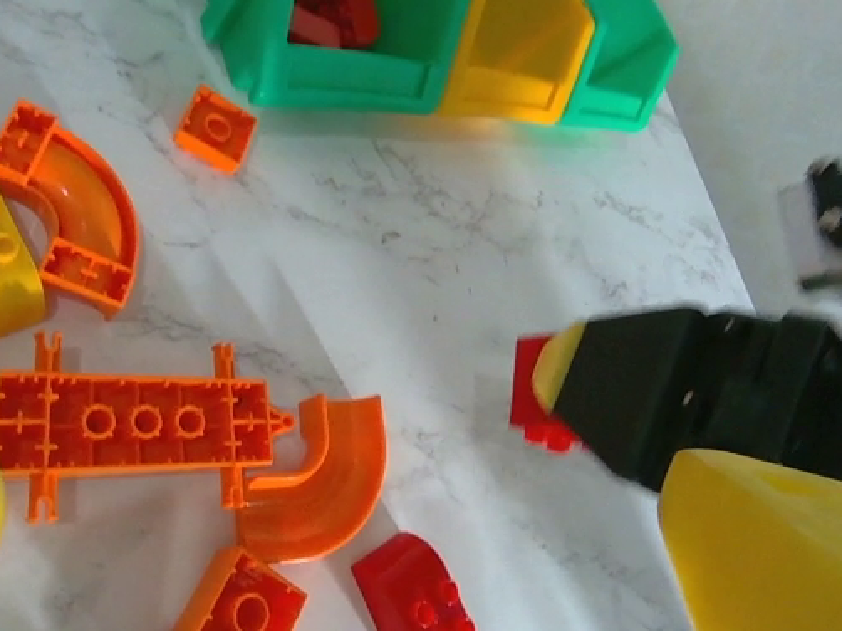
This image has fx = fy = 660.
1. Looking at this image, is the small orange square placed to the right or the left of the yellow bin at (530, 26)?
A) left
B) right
A
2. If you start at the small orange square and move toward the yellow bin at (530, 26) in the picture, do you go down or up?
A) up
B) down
A
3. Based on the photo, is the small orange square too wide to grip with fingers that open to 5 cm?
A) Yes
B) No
B
